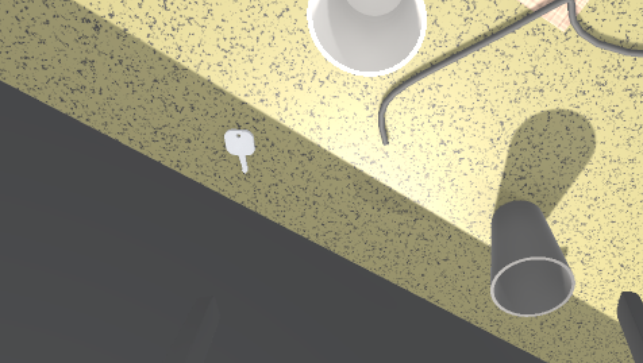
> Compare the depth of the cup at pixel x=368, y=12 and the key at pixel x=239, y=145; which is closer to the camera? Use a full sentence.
In this photo, of the cup at pixel x=368, y=12 and the key at pixel x=239, y=145, the one closer to the camera is the cup.
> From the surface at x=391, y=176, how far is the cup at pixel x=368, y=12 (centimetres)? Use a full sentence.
The real-world distance between the surface at x=391, y=176 and the cup at pixel x=368, y=12 is approximately 15.7 cm.
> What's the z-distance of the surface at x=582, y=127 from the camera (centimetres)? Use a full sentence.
The surface at x=582, y=127 lies at roughly 49.5 cm from the camera.
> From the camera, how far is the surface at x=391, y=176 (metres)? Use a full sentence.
The depth of the surface at x=391, y=176 is 0.551 m.
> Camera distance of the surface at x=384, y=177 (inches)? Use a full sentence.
The distance from the camera to the surface at x=384, y=177 is 21.8 in.
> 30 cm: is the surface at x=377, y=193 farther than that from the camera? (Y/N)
Y
